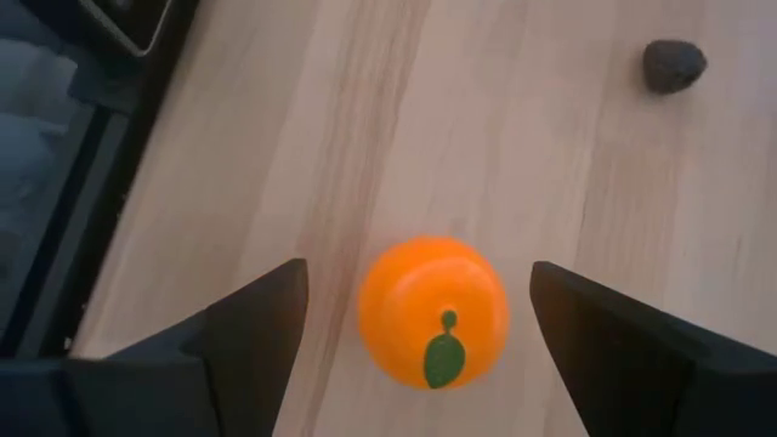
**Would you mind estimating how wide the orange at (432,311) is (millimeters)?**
47 mm

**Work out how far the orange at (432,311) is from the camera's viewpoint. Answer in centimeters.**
11.9 cm

